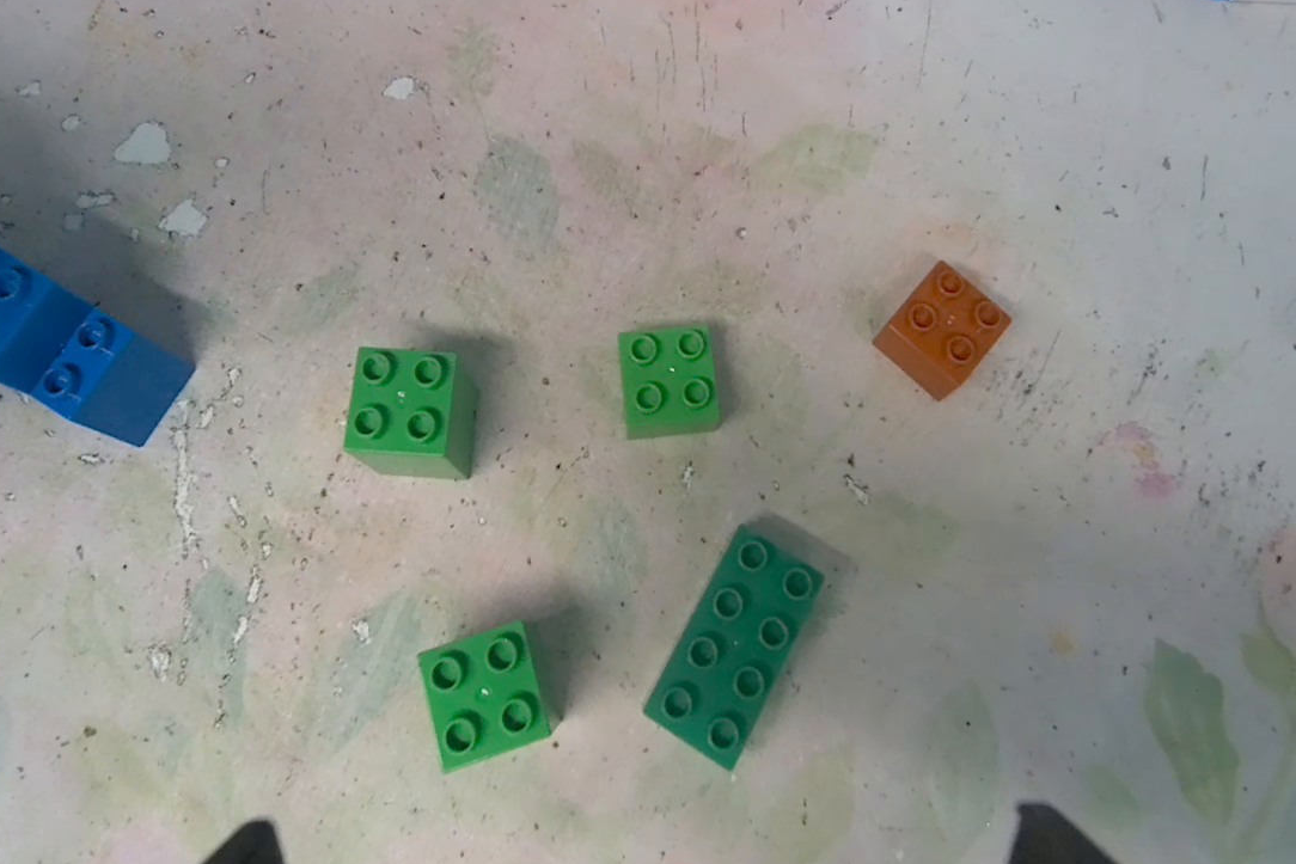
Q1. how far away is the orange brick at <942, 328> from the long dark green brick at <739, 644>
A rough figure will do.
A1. 121 millimeters.

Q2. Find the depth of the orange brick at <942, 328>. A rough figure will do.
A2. 277 millimeters.

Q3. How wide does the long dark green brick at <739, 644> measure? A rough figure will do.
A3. 32 millimeters.

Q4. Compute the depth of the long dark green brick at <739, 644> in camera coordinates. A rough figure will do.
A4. 251 millimeters.

